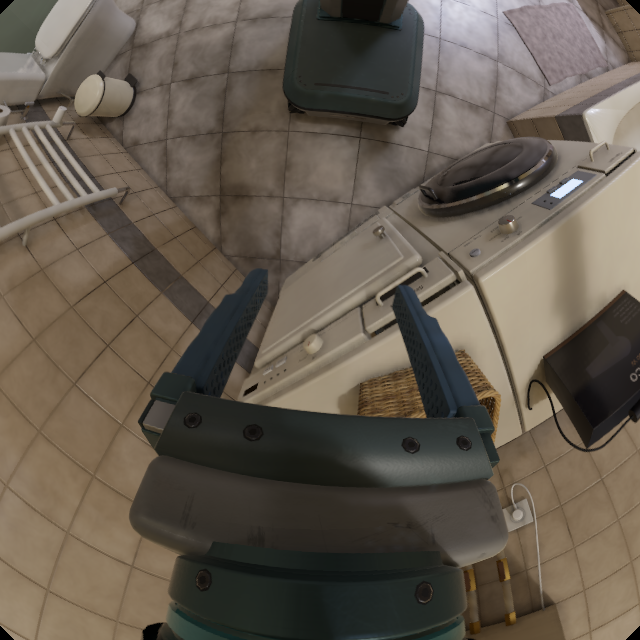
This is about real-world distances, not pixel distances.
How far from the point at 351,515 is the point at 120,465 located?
653 millimetres

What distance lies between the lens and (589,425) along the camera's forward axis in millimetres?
277

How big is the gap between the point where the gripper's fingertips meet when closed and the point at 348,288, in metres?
0.444

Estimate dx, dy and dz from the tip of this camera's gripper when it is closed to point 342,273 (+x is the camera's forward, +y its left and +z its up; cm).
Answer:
(53.7, -5.3, 10.4)

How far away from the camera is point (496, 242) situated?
39.1cm

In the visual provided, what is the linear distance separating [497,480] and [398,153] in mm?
1296

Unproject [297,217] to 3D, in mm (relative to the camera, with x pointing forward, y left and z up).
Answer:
(1131, 101, 458)

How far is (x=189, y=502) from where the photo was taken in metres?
0.038

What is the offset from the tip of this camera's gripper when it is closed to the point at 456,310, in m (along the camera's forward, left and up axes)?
(0.235, -0.218, -0.004)

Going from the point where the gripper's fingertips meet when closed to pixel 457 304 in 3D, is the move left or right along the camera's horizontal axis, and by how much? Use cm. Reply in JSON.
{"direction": "right", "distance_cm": 21.7}

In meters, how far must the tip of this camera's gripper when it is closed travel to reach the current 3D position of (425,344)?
0.075

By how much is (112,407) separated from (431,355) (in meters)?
0.683

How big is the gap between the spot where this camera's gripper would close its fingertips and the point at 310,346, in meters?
0.374

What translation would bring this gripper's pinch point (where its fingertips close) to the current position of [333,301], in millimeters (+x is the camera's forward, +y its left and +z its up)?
(442, -23, 22)

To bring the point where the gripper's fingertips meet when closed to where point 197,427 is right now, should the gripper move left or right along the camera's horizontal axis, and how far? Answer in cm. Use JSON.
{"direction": "left", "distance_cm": 3.6}

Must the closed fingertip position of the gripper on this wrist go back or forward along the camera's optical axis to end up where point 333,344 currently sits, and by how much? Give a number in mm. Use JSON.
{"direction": "forward", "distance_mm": 345}

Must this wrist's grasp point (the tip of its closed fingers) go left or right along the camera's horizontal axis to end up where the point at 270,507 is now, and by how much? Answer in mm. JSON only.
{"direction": "left", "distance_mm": 17}

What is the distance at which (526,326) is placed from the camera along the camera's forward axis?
40.8 cm

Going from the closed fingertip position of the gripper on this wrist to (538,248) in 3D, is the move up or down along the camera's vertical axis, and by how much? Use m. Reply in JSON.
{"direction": "up", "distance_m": 0.099}

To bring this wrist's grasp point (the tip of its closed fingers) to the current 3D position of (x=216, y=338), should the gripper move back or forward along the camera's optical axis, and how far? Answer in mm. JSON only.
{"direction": "back", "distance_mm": 69}
